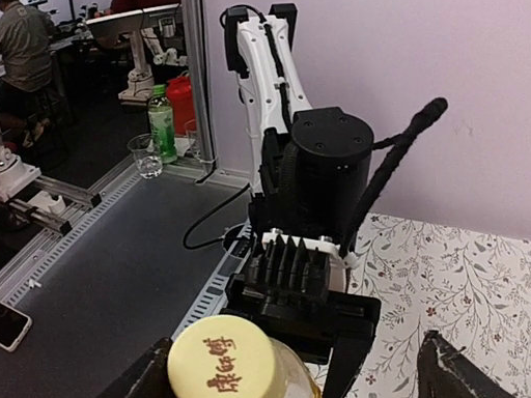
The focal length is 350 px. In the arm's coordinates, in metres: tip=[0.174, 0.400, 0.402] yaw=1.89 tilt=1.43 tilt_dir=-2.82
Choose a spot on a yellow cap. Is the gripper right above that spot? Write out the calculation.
Yellow cap: at (226, 375)
Where the gripper would land: below the image
Offset right in the image: about -0.018 m
Offset up in the image: about -0.013 m (as if seen from straight overhead; perspective puts the point's pixel above the landing spot)
Image right, in the arm's axes = (cos(yaw), sin(yaw)) = (cos(1.89), sin(1.89)) = (-0.314, 0.949)
Image up, in the arm's axes = (-sin(yaw), cos(yaw)) = (-0.949, -0.314)
Move = offset right * image right + offset up * image up = -0.018 * (-0.314, 0.949) + (-0.013) * (-0.949, -0.314) = (0.018, -0.013) m
New position = tip + move = (0.174, 0.400) + (0.018, -0.013) = (0.192, 0.387) m
Length of the move = sqrt(0.018^2 + (-0.013)^2) = 0.022 m
Lined up (within 0.02 m)? 0.022 >= 0.02, so no
